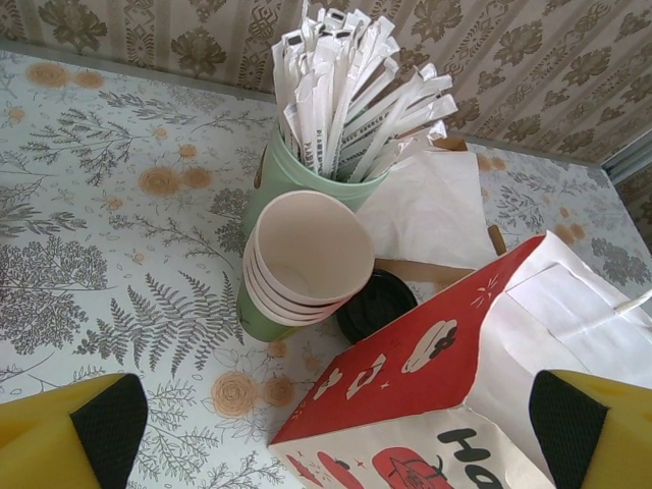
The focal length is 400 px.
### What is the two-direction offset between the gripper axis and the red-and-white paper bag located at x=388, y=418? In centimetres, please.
Right: 2.5 cm / down: 7.8 cm.

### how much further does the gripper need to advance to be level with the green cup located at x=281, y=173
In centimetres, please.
25.0 cm.

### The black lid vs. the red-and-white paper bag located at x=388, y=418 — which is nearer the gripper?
The red-and-white paper bag.

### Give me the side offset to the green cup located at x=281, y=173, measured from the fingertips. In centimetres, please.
Left: 4.2 cm.

